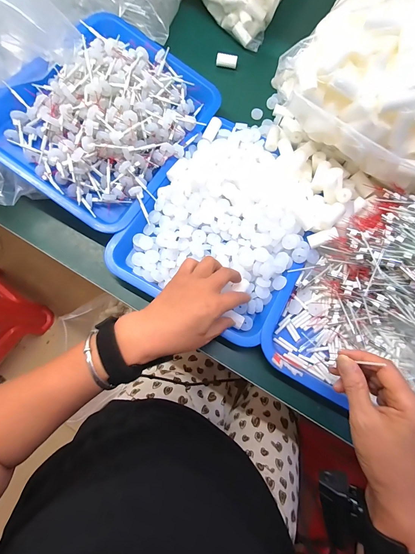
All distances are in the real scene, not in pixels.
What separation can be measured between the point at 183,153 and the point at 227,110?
0.597ft

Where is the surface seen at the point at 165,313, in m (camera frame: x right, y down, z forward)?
(-0.046, 0.039, 0.299)

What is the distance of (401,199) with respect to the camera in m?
0.394

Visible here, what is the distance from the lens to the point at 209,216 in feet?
1.405

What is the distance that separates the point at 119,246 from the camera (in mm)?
407

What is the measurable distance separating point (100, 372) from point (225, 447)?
1.050 feet

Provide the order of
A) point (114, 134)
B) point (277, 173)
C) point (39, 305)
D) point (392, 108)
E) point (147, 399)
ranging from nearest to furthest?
point (392, 108) → point (114, 134) → point (277, 173) → point (147, 399) → point (39, 305)

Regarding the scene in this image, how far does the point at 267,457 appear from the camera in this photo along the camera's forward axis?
501 millimetres

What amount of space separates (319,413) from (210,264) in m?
0.247

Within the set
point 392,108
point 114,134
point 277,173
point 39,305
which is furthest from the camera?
point 39,305

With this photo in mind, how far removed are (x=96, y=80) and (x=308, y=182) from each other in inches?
13.07

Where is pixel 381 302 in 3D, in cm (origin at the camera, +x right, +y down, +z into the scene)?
(23.6, 3.4, 38.0)

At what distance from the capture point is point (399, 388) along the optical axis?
25.8 cm

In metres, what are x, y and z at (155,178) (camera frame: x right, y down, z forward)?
(-0.081, -0.154, 0.427)

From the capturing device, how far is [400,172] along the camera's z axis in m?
0.376

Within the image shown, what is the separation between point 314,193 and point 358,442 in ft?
1.059

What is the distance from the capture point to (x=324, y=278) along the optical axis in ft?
1.326

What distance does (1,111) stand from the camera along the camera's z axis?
1.293ft

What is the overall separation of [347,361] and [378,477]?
0.099m

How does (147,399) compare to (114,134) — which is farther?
(147,399)

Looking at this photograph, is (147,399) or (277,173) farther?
(147,399)

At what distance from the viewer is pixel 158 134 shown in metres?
0.422

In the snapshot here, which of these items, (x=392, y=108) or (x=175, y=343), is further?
(x=392, y=108)
